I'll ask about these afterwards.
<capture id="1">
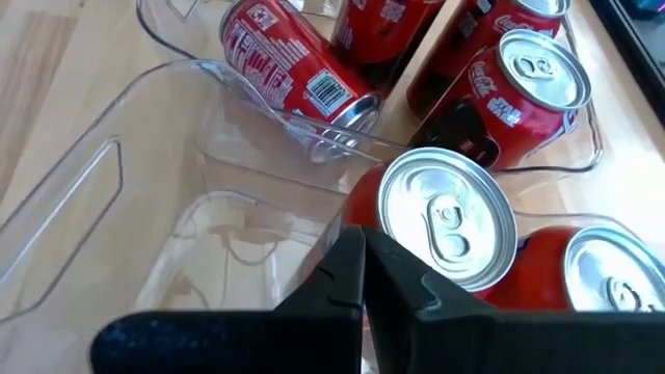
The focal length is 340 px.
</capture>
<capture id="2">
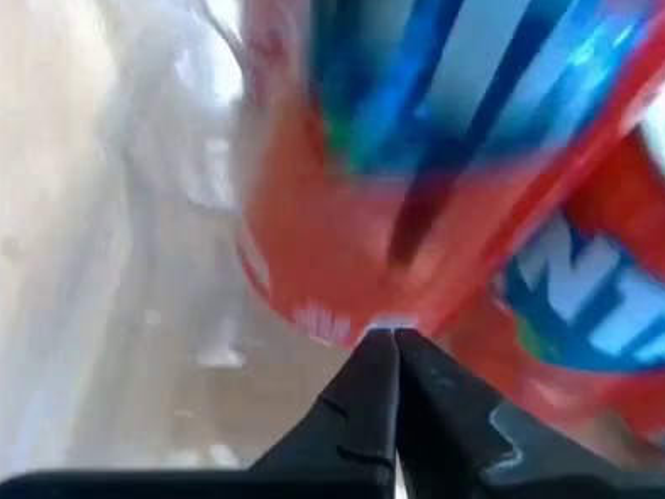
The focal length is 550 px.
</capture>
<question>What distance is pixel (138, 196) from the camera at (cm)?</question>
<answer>24.5</answer>
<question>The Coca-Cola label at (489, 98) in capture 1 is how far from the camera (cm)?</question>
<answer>18.3</answer>
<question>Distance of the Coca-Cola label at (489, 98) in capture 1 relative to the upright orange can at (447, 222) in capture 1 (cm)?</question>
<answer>9.3</answer>
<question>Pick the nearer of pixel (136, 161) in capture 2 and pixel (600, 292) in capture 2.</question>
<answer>pixel (600, 292) in capture 2</answer>
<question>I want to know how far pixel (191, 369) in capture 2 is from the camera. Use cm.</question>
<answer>20.7</answer>
